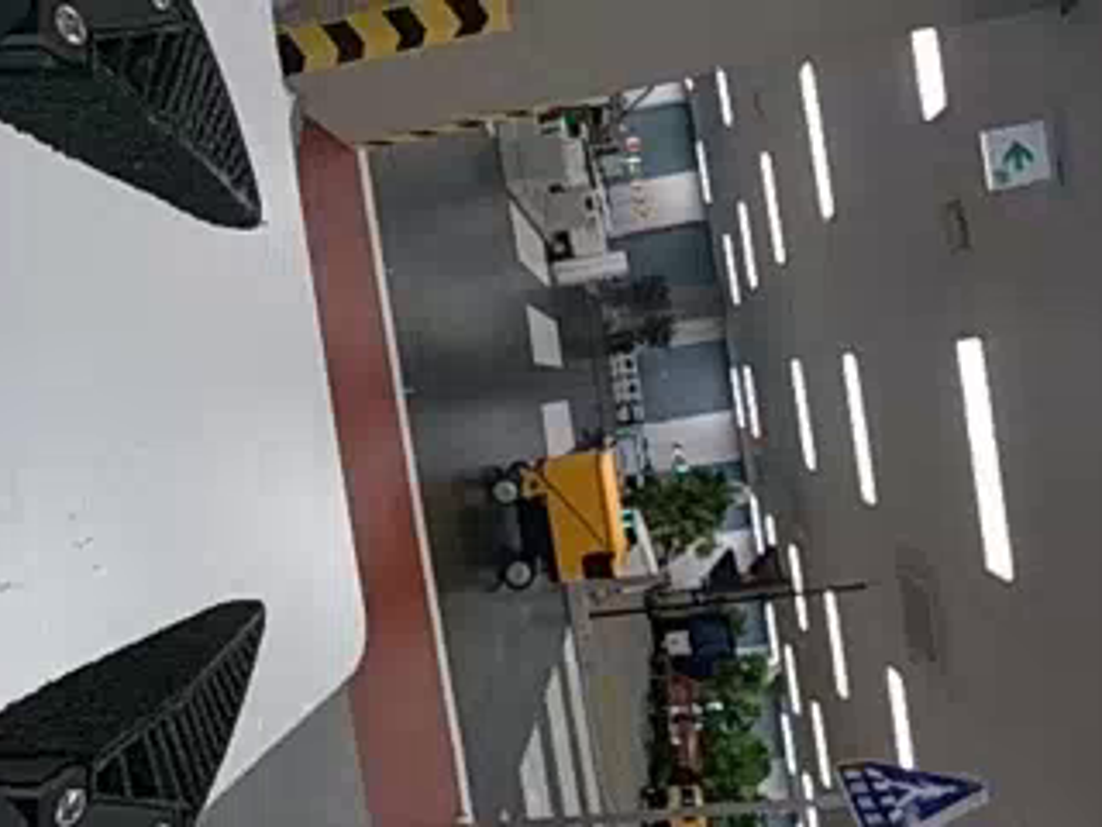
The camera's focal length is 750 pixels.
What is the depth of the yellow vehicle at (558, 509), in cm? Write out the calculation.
True size ≈ 72.1 cm
Endpoints: (553, 458), (567, 582)
Apparent size = √((567 - 553)² + (582 - 458)²) = 125 px
Depth = focal length × true size / apparent size = 750 × 72.1 / 125 = 432.6 cm
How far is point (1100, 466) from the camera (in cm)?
286.7
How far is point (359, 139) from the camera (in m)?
2.917
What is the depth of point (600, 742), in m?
6.754
